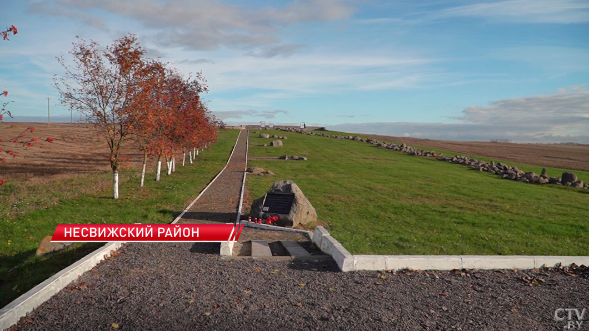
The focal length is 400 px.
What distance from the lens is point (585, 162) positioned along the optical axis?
2329 inches

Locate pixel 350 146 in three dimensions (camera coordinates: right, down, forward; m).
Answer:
(9.44, -3.15, 66.88)

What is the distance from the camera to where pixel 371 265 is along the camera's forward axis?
29.1ft

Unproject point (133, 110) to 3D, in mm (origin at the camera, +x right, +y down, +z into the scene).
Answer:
(-7886, -2674, 19328)

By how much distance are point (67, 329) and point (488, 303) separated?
23.5ft

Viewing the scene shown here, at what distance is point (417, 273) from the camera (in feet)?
28.9

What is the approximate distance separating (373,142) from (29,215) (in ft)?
216

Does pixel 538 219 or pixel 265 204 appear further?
pixel 538 219

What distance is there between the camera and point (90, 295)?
7.27 metres

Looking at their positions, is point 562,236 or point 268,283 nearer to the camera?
point 268,283

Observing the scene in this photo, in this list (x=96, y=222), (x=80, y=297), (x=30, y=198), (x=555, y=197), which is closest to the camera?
(x=80, y=297)

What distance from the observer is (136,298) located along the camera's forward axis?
7.12 meters

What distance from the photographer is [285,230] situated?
1370 centimetres

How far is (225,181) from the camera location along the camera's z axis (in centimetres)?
2750

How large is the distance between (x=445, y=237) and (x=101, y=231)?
11.4m

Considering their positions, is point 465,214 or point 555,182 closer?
point 465,214

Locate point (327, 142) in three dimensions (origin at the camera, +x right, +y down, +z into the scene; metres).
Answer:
(6.18, -4.31, 74.00)

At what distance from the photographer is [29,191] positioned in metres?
19.8

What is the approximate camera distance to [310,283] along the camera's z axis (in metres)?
8.07

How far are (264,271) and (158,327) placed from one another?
3109 millimetres

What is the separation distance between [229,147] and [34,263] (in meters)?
51.4

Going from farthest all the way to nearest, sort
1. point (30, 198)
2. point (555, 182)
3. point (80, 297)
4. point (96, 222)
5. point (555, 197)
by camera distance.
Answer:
1. point (555, 182)
2. point (555, 197)
3. point (30, 198)
4. point (96, 222)
5. point (80, 297)

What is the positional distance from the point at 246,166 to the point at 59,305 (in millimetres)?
31213
